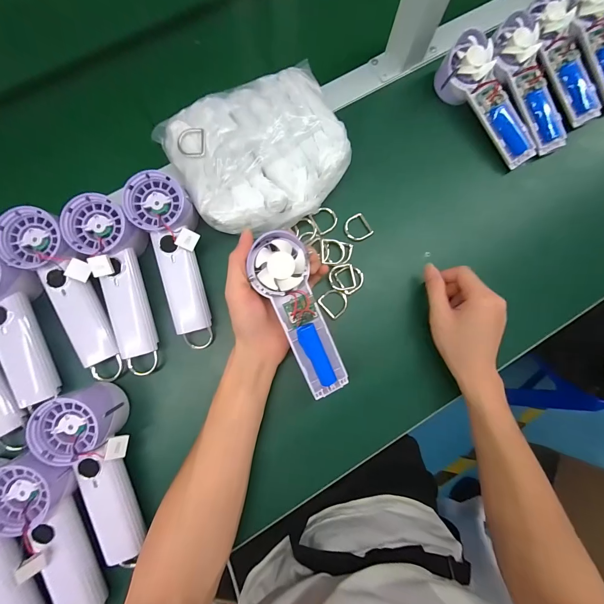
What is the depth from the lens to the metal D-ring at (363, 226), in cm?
37.8
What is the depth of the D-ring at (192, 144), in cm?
34.4
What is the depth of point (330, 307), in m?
0.357
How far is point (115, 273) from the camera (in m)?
0.304
